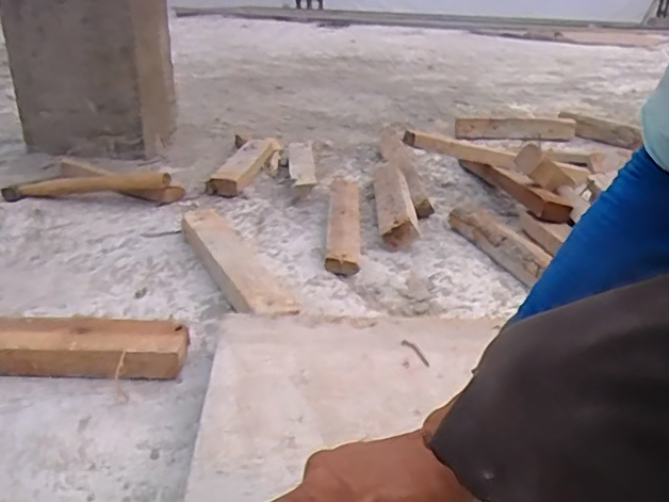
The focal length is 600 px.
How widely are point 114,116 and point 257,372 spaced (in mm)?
871

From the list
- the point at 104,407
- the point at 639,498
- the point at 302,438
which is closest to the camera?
the point at 639,498

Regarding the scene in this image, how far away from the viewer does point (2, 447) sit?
1.901ft

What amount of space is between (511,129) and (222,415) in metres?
1.284

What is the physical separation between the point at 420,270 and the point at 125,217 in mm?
534

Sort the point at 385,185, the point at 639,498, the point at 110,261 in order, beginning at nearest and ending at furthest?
the point at 639,498
the point at 110,261
the point at 385,185

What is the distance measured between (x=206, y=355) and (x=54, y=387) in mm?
166

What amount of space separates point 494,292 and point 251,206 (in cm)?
50.2

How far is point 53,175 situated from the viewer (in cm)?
121.2

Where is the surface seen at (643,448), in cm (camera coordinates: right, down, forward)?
(13.0, 8.2, 25.2)

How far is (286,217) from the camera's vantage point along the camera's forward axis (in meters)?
1.088

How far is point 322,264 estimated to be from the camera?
3.043 feet

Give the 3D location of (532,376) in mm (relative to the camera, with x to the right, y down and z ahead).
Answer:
(91, 58, 276)

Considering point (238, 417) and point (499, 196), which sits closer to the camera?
point (238, 417)

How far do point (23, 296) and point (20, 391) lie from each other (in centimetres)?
22.3

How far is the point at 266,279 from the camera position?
0.818 meters

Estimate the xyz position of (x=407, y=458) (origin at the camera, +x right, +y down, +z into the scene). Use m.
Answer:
(0.044, 0.125, 0.365)

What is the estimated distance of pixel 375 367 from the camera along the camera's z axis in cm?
65.0

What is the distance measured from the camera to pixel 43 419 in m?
0.614

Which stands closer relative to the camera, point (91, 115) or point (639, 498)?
point (639, 498)

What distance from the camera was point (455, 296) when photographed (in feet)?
2.798

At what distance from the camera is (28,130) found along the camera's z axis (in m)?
1.333

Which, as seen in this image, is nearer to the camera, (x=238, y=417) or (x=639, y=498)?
(x=639, y=498)
